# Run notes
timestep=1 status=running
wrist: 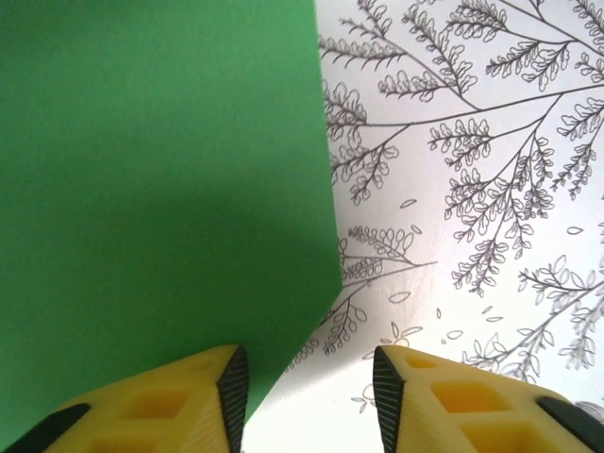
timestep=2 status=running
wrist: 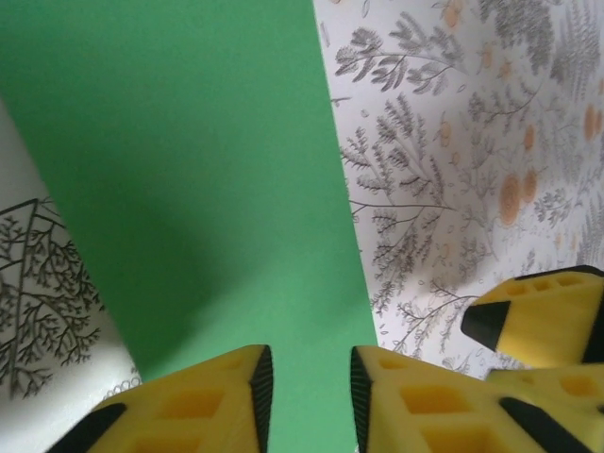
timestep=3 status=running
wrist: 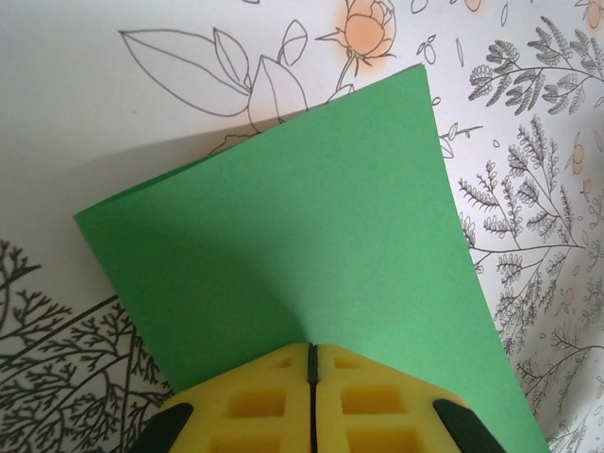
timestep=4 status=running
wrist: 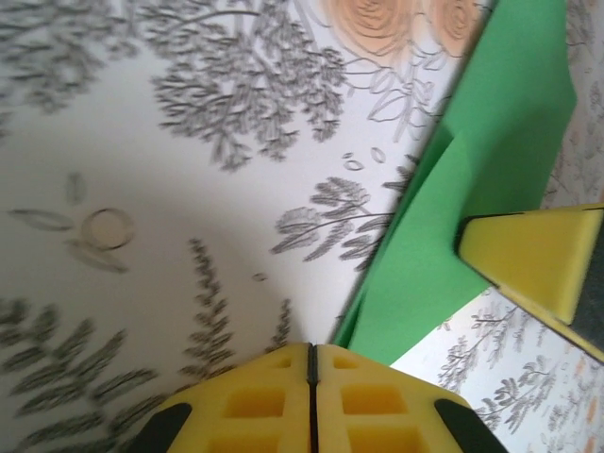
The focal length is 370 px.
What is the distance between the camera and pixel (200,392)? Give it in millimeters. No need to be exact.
68
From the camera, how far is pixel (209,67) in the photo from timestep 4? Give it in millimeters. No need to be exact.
72
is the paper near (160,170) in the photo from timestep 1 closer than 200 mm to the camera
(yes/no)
Yes.
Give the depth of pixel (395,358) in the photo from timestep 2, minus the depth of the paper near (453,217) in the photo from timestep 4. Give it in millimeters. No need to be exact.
-48
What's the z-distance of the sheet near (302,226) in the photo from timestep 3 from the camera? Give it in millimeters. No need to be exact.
88
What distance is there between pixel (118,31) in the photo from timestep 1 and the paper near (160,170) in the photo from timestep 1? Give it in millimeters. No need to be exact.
31
